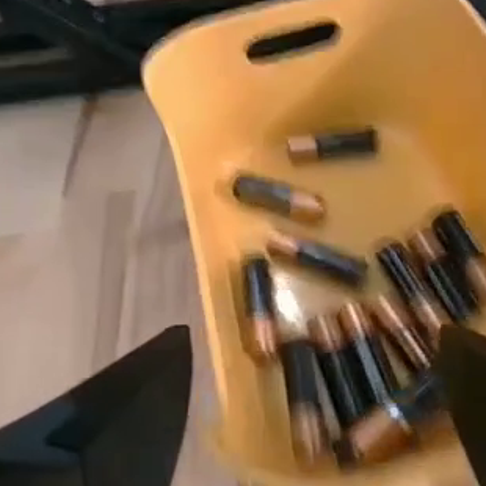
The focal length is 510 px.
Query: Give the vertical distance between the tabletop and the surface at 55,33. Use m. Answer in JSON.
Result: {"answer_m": 0.05}
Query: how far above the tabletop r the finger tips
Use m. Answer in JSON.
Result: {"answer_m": 0.11}
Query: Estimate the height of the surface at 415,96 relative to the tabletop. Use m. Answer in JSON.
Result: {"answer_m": 0.02}
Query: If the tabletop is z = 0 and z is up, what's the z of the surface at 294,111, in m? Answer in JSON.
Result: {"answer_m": 0.02}
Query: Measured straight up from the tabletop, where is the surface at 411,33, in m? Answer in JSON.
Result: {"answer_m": 0.05}
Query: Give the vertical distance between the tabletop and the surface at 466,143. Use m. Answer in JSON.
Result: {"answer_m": 0.03}
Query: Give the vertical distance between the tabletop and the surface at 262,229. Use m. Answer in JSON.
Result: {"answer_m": 0.00}
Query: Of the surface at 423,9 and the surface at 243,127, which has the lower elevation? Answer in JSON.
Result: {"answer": "surface at 243,127"}
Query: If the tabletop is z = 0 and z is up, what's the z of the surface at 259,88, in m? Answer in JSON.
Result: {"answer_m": 0.04}
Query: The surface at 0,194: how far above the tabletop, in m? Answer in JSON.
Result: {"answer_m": 0.00}
